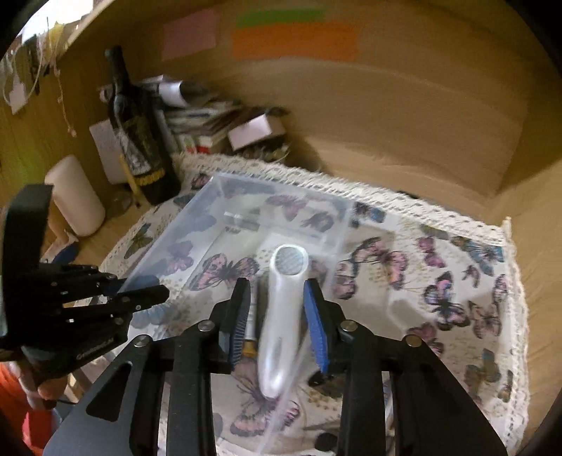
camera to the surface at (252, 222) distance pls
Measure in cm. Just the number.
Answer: 29.5
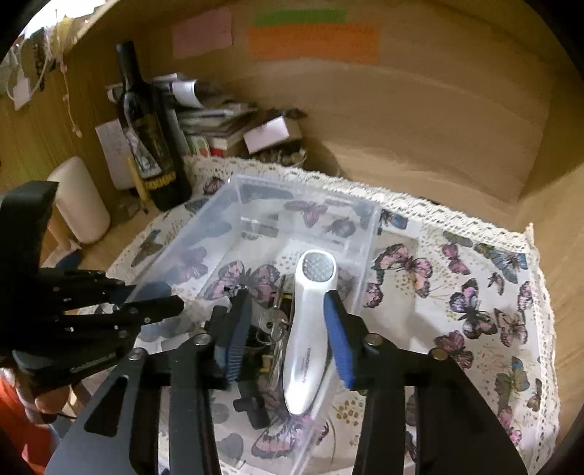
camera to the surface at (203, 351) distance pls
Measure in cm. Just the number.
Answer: 7.2
